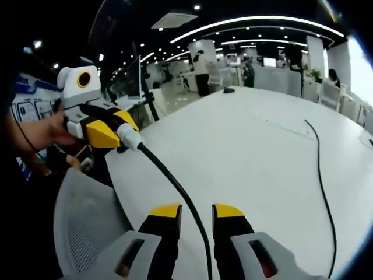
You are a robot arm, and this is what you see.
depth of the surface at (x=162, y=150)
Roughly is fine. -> around 0.4 m
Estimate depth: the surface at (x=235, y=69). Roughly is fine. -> around 3.0 m
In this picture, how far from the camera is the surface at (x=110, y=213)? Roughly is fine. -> around 0.2 m
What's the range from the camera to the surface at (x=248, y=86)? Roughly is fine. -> around 2.1 m
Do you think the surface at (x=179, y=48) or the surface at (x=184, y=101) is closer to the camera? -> the surface at (x=184, y=101)
